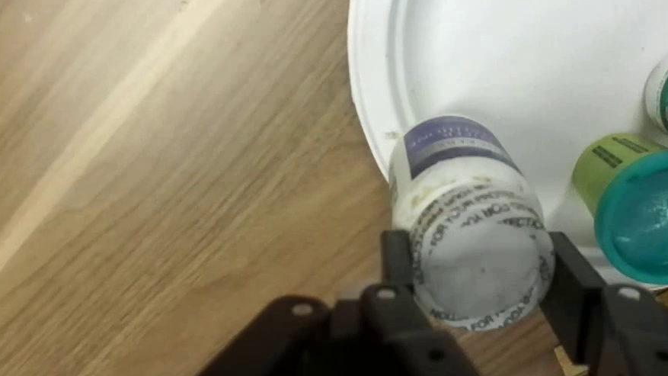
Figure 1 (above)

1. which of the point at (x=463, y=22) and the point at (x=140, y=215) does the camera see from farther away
The point at (x=140, y=215)
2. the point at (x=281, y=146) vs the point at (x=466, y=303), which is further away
The point at (x=281, y=146)
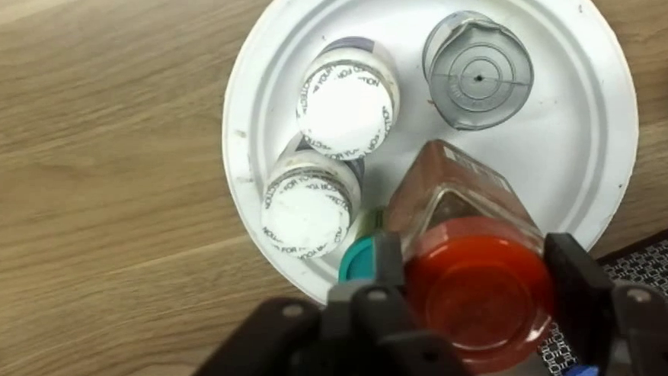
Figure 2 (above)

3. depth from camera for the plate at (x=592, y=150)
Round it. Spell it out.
Twenty-nine centimetres
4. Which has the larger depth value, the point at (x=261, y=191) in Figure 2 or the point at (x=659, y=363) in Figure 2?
The point at (x=261, y=191) in Figure 2
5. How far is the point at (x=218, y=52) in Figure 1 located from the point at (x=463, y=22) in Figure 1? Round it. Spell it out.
Ten centimetres
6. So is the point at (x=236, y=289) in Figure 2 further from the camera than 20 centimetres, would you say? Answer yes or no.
Yes
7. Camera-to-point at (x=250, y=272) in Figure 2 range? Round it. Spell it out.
Thirty-five centimetres
